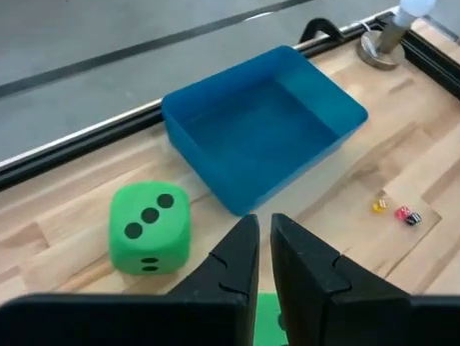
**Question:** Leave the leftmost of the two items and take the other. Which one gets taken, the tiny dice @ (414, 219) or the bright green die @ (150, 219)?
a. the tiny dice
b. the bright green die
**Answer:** a

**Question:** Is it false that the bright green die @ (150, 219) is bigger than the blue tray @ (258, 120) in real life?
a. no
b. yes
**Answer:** b

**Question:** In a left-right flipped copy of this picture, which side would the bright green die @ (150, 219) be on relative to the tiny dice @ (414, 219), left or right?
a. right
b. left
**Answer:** a

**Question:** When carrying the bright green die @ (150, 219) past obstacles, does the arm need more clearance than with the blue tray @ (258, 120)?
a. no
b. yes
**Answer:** a

